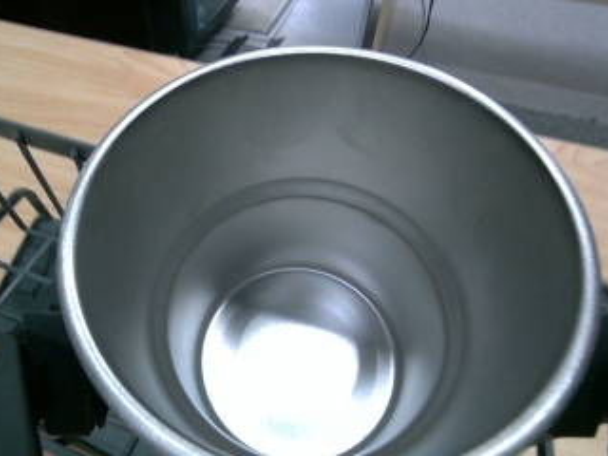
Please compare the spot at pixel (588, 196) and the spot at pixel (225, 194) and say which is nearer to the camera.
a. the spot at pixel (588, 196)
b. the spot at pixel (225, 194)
b. the spot at pixel (225, 194)
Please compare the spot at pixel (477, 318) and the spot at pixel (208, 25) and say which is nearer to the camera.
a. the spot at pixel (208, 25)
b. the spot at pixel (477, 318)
b. the spot at pixel (477, 318)
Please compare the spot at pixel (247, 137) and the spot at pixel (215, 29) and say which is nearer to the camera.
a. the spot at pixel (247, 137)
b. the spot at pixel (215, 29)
a. the spot at pixel (247, 137)
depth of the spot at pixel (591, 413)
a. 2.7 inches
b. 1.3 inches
a. 2.7 inches
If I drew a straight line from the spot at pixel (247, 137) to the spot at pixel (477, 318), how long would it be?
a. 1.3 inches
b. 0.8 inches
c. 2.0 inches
c. 2.0 inches
